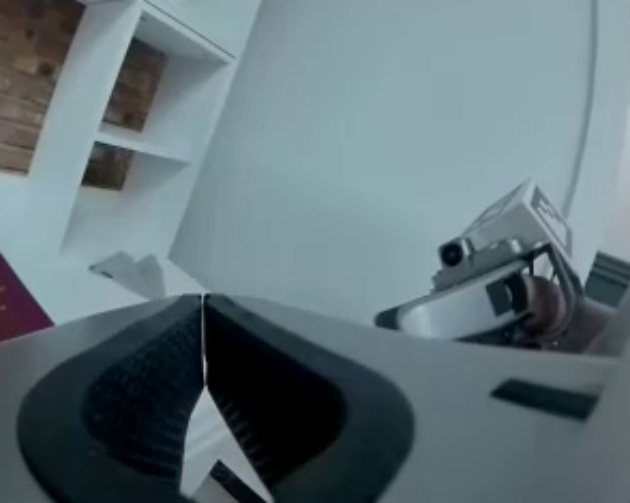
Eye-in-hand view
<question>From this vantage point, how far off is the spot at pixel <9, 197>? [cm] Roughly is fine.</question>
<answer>~47 cm.</answer>
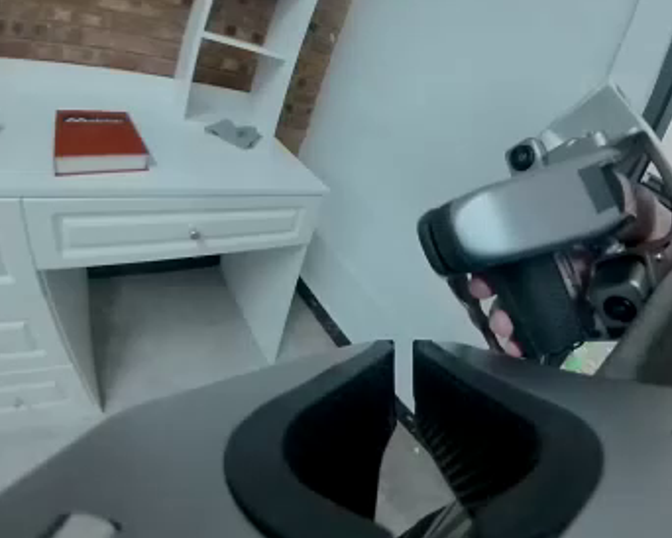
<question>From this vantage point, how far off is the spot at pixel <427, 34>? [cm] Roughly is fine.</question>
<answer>~73 cm.</answer>
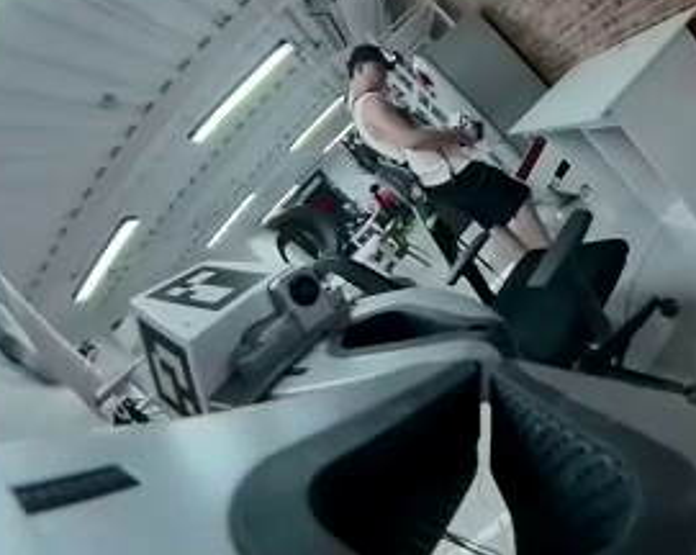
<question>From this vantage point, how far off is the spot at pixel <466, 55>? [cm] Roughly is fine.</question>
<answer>~226 cm.</answer>
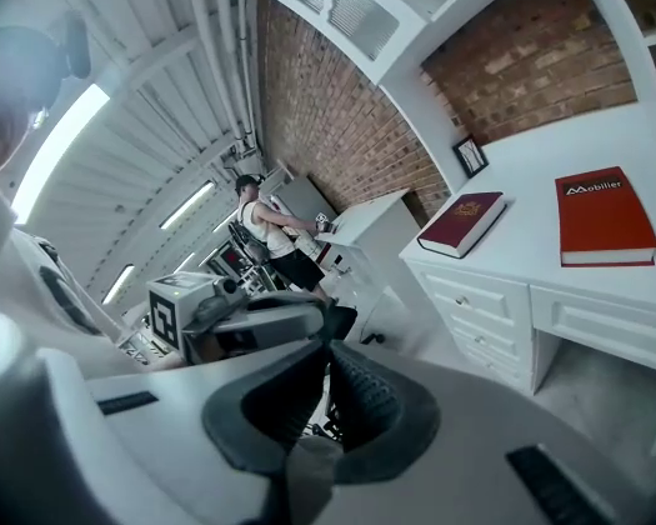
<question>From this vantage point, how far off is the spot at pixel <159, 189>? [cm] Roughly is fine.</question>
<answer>~227 cm.</answer>
